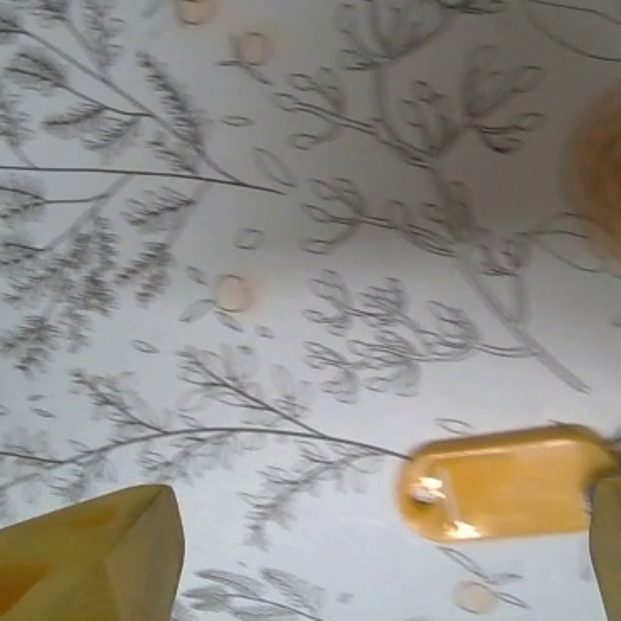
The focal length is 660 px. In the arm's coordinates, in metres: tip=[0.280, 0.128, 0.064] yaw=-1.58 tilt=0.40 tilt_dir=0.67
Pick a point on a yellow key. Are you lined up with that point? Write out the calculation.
Yellow key: pixel (517, 482)
Where the gripper would land: (445, 393)
Offset right in the picture ≈ 0.015 m
Offset up in the picture ≈ -0.019 m
Picture right, in the arm's axes = (cos(yaw), sin(yaw)) = (cos(-1.58), sin(-1.58)) = (-0.009, -1.000)
Picture up, in the arm's axes = (-sin(yaw), cos(yaw)) = (1.000, -0.009)
Move = offset right × picture right + offset up × picture up = 0.015 × (-0.009, -1.000) + (-0.019) × (1.000, -0.009) = (-0.019, -0.015) m
Goal = tip + move = (0.280, 0.128) + (-0.019, -0.015) = (0.261, 0.113) m
Distance to move = √((-0.019)² + (-0.015)²) = 0.024 m
Lined up (within 0.02 m)? 0.024 ≥ 0.02, so no
